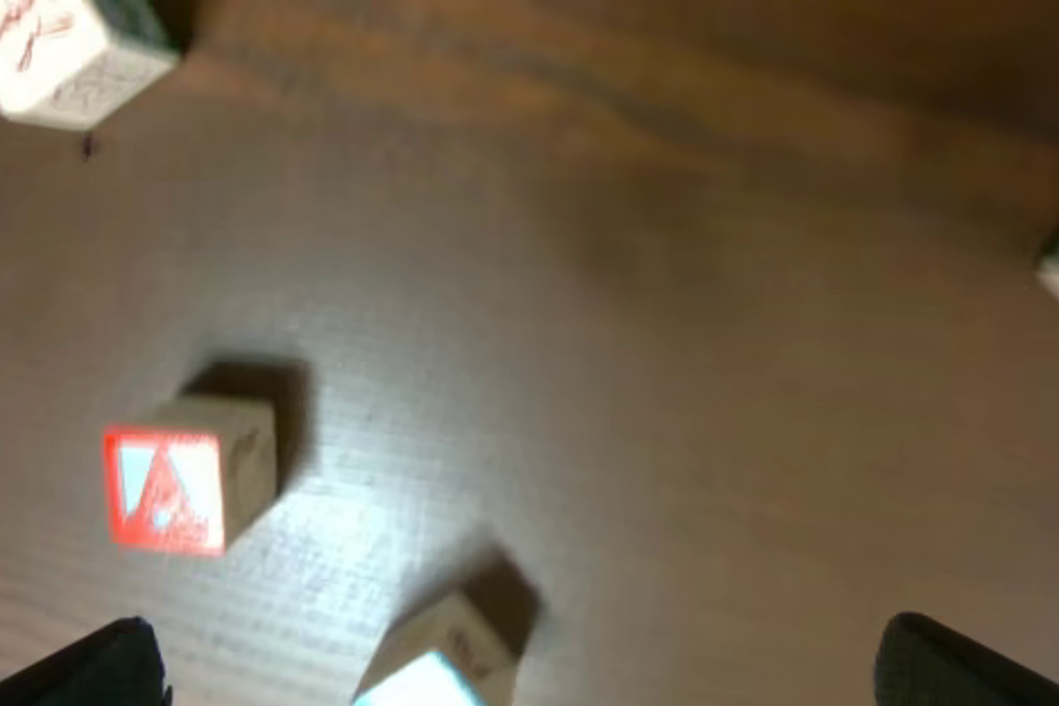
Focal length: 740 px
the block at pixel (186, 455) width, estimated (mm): 39
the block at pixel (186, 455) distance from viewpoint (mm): 170
